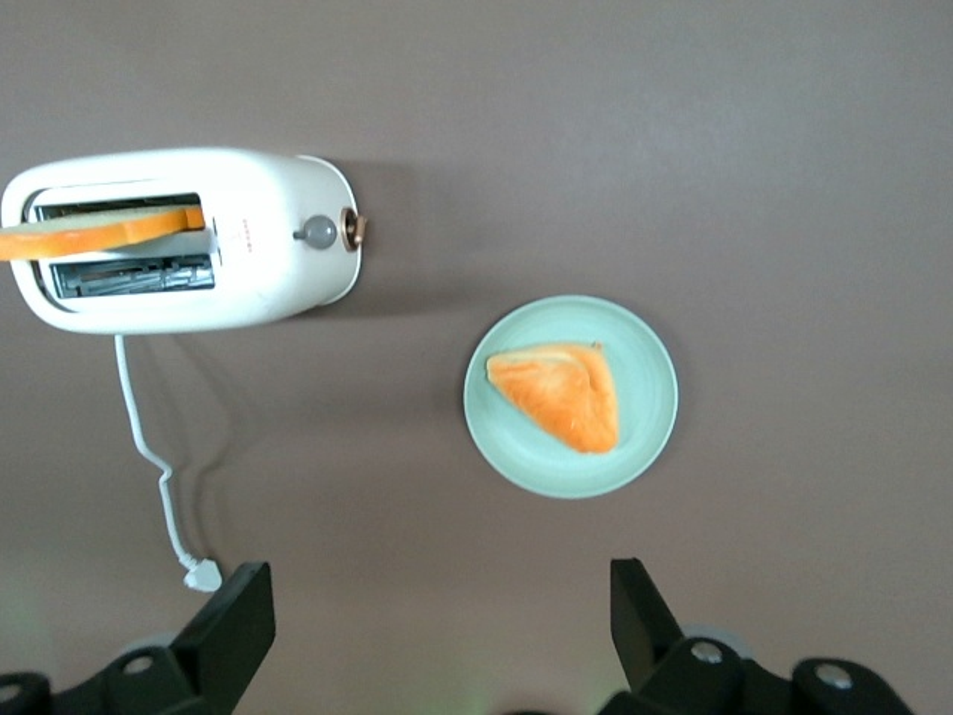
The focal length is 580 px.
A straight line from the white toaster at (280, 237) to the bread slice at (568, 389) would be 0.271 m long.
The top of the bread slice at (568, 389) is 0.045 m above the table.
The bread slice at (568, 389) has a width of 0.104 m.
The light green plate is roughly 0.201 m across.
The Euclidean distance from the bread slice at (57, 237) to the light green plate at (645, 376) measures 0.462 m.
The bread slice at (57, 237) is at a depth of 0.337 m.
